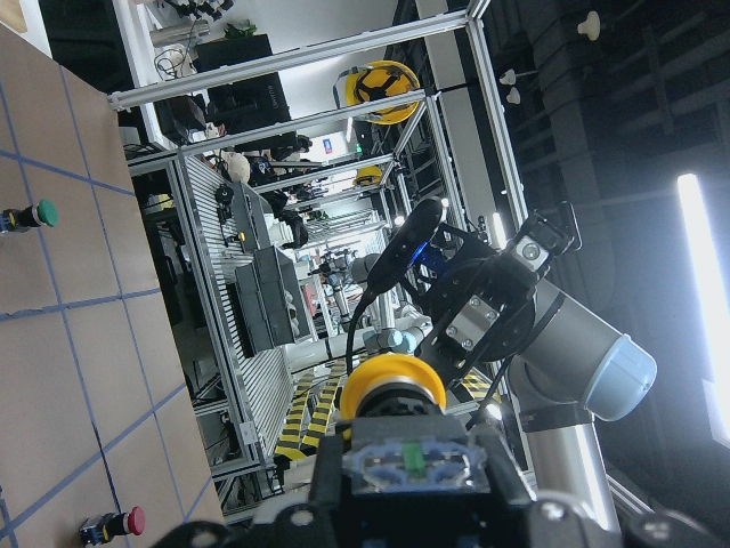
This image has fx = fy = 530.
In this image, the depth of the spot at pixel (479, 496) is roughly 12.7 cm.
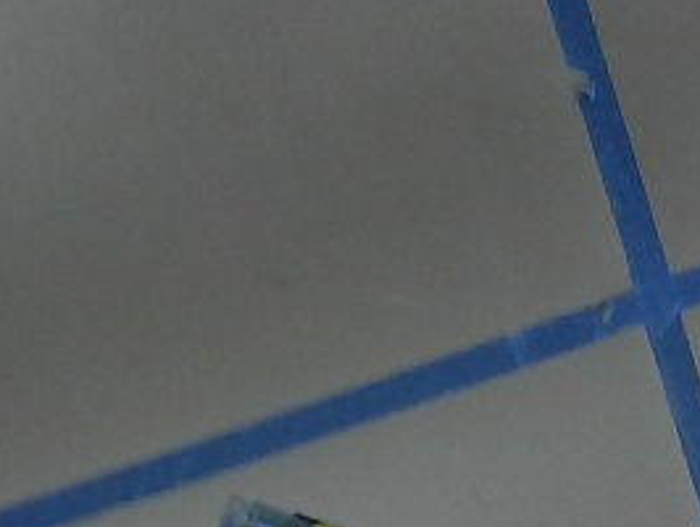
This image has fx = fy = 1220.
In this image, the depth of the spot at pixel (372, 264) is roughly 30.7 cm.
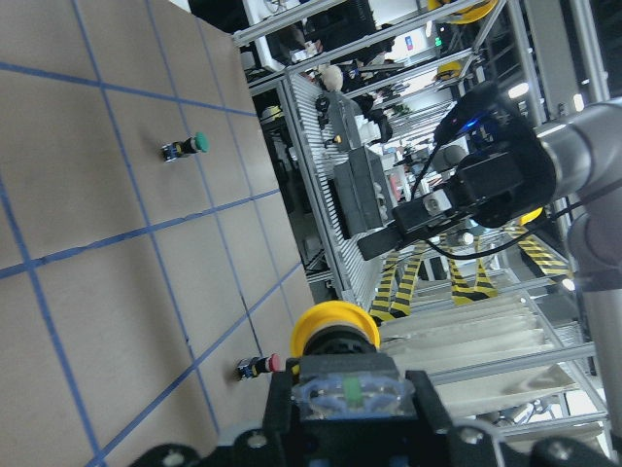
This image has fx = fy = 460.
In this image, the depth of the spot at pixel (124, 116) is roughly 72.3 cm.
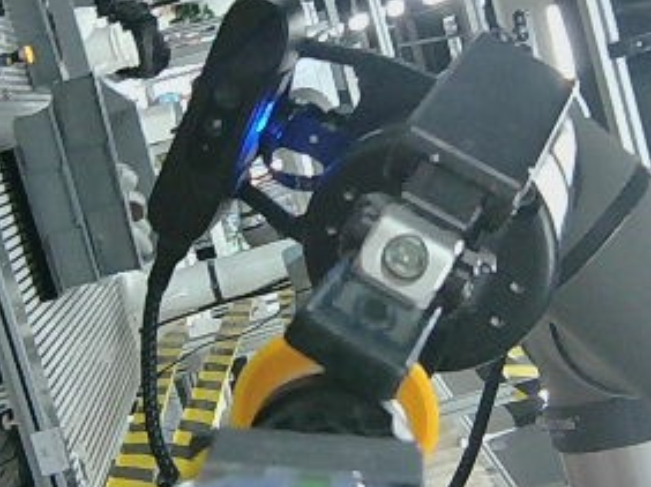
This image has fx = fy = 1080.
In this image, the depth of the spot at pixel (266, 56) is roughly 33.9 cm.
